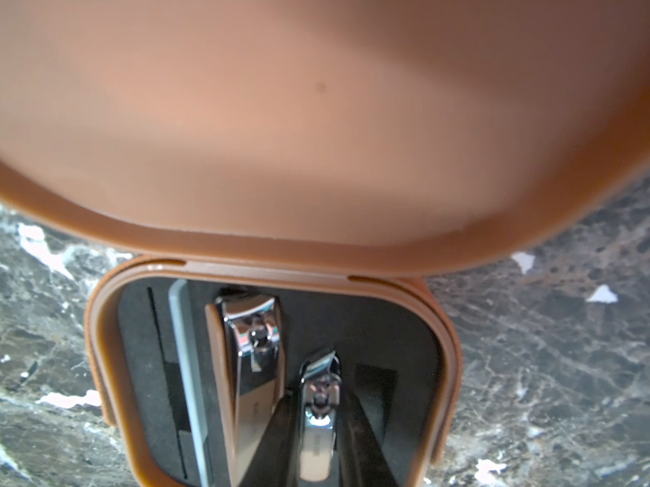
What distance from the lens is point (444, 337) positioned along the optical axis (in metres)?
0.076

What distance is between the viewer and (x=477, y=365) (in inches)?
3.98

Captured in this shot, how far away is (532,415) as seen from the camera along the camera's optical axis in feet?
0.353

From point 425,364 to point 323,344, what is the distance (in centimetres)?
3.0

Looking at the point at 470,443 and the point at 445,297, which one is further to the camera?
the point at 470,443

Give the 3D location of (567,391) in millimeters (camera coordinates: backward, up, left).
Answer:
(-103, -50, -88)

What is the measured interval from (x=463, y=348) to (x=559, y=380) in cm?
3.7

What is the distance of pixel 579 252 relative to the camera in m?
0.085

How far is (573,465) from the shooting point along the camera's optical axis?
116 millimetres

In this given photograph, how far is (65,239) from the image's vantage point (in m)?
0.092

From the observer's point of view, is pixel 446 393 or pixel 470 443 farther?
pixel 470 443

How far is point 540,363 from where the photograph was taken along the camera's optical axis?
0.326 feet

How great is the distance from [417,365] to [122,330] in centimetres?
9.0

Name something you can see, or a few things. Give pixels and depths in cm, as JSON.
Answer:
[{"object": "small clipper", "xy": [317, 421], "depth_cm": 8.6}, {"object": "large clipper", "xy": [252, 366], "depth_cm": 8.0}, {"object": "grey file", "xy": [187, 360], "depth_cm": 8.5}, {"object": "brown case", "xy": [450, 360], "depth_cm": 7.8}]

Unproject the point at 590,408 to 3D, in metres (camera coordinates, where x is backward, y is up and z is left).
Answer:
(-0.105, -0.057, -0.097)

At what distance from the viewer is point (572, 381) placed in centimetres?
10.1

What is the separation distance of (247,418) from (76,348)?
8.0 centimetres
